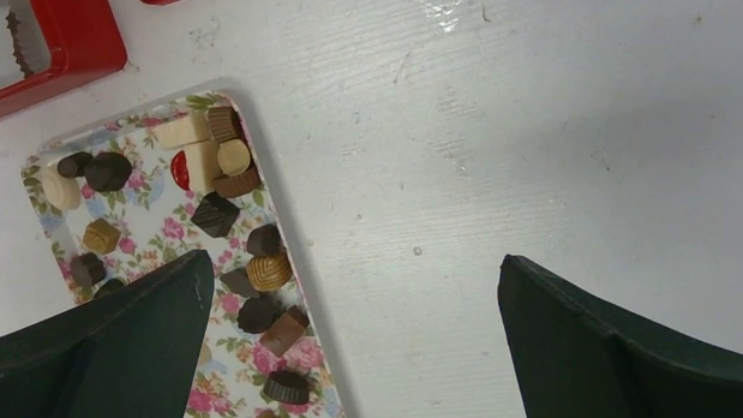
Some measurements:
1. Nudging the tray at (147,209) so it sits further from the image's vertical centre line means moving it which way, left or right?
Left.
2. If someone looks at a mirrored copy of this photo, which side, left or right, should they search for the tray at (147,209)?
Right.
